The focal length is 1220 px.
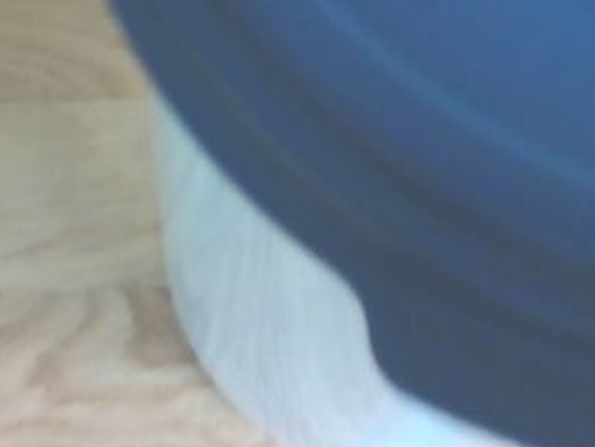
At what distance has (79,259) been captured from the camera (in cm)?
33.3

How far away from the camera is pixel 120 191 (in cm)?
34.1

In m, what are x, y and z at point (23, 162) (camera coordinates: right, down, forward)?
(-0.077, -0.017, 0.340)

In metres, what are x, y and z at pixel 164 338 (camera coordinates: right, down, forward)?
(-0.035, 0.031, 0.329)

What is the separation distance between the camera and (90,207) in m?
0.338

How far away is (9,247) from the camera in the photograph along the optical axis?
332 mm

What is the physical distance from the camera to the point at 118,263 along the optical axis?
33.4cm

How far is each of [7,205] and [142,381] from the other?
6.2cm

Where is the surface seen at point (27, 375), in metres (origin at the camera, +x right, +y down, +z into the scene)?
(-0.071, 0.040, 0.323)

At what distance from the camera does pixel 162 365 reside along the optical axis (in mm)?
327

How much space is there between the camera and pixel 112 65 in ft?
1.155

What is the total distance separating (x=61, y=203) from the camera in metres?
0.338

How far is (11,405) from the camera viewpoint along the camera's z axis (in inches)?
12.61
